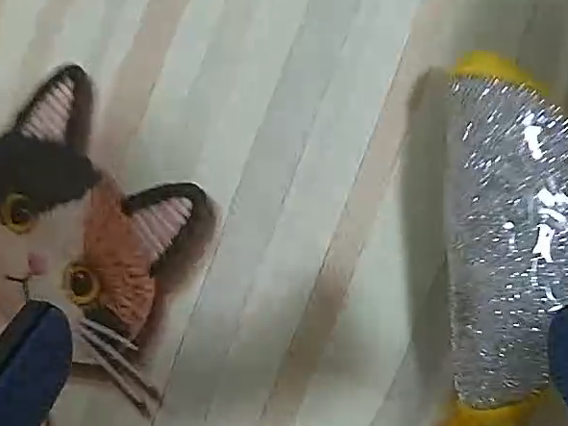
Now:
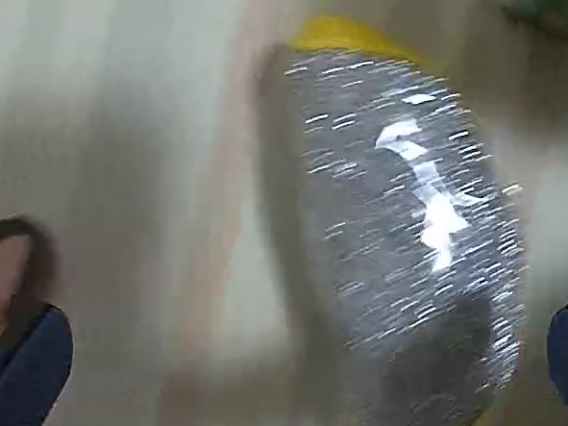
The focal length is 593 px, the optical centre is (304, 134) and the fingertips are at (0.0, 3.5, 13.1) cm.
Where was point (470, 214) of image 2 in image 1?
out of view
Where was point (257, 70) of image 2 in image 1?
[411, 89]
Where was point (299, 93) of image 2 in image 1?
[457, 107]
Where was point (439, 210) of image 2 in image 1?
[549, 209]
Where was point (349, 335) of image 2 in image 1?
[468, 301]
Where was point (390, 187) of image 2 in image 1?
[517, 185]
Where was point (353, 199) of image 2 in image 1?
[487, 193]
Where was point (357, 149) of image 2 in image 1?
[497, 153]
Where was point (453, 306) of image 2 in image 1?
[550, 286]
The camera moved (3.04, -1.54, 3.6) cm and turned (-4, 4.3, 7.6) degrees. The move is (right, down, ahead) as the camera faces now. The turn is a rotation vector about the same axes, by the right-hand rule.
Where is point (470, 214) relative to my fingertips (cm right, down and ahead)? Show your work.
In image 1: out of view, so can't triangulate
Depth by eye ≈ 13.5 cm
Right of the camera = (x − centre x) × depth ÷ focal length = (470 − 304) × 13.5 ÷ 593 = 3.8 cm
Down from the camera = (y − centre y) × depth ÷ focal length = (214 − 134) × 13.5 ÷ 593 = 1.8 cm
From the fingertips = (right, down, depth) − fingertips = (3.8, 1.8, 13.5) − (0.0, 3.5, 13.1) = (3.8, -1.7, 0.4) cm
Between the fingers? maybe
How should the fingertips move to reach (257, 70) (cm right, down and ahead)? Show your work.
In image 1: (411, 89)
Lens distortion: small
With the camera's turn undone = (411, 89) rotated by (4, -4.3, -7.6) degrees = (357, 37)
Disparity in x = 357 − 257 = 100 px
Pixels from centre = 357 − 304 = 53 px
Depth = (focal length × move right − pixels from centre × move ahead) ÷ disparity = (593 × 3.04 − 53 × 3.6) ÷ 100 = (1802.72 − 190.8) ÷ 100 = 1611.92 ÷ 100 = 16.1 cm
Right of the camera = (x − centre x) × depth ÷ focal length = (257 − 304) × 16.1 ÷ 593 = -1.3 cm
Down from the camera = (y − centre y) × depth ÷ focal length = (70 − 134) × 16.1 ÷ 593 = -1.7 cm
From the fingertips = (right, down, depth) − fingertips = (-1.3, -1.7, 16.1) − (0.0, 3.5, 13.1) = (-1.3, -5.2, 3.0) cm
Between the fingers? no
